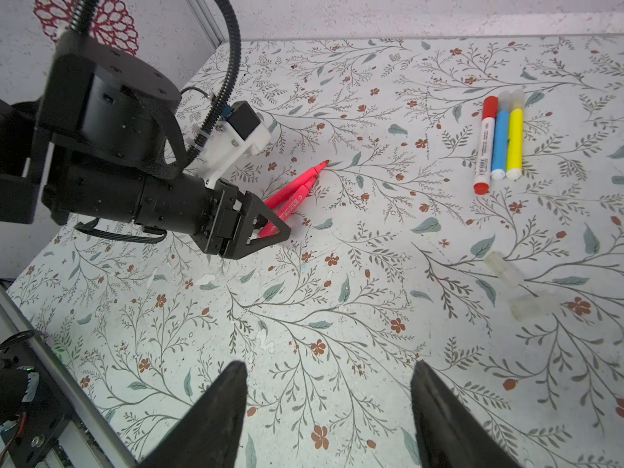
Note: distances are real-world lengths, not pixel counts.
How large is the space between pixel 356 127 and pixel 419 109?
9.8cm

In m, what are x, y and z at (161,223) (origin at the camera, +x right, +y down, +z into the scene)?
(-0.137, -0.009, 0.251)

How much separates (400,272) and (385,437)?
0.483 feet

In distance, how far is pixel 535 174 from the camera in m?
0.286

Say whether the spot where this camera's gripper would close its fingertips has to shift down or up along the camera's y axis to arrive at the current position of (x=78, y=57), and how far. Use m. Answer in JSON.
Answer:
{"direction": "up", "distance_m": 0.148}

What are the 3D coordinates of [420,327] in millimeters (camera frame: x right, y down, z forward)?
(111, 89, 262)

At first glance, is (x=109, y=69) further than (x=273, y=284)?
No

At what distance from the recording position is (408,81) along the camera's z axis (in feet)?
1.383

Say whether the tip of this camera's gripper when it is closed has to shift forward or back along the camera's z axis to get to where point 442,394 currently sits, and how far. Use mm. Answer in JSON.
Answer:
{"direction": "back", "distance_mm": 22}

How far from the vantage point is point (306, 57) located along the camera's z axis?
1.818 feet

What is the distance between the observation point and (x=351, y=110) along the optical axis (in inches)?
17.16

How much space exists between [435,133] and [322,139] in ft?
0.570

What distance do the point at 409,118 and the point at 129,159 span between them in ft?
1.173

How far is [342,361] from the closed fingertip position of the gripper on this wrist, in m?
0.196

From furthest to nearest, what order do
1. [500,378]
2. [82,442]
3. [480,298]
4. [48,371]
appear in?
[48,371], [82,442], [480,298], [500,378]

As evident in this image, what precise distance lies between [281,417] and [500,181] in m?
0.347

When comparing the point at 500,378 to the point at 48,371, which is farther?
the point at 48,371

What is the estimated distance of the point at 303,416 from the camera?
0.871 feet

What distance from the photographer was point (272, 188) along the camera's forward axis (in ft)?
1.366

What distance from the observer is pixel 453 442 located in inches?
2.47

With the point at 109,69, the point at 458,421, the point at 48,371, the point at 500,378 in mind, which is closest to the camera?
the point at 458,421

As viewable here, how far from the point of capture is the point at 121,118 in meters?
0.186

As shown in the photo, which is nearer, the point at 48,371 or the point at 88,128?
the point at 88,128

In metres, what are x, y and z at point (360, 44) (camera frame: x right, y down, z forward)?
(0.098, -0.358, 0.512)

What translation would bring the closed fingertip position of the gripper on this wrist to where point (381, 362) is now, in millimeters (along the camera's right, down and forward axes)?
(65, 72, 166)

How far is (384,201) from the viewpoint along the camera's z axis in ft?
1.110

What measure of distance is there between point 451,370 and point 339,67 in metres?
0.504
